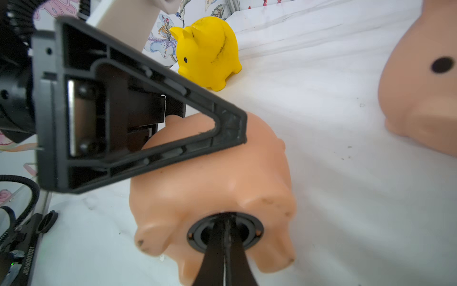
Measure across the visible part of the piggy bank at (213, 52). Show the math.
Real size ≈ 10.4 cm
Edges: (177, 60), (237, 48)
Size in the image = √((237 − 177)² + (60 − 48)²) = 61 px
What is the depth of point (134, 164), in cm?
7.4
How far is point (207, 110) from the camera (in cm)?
7.1
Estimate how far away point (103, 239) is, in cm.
21.0
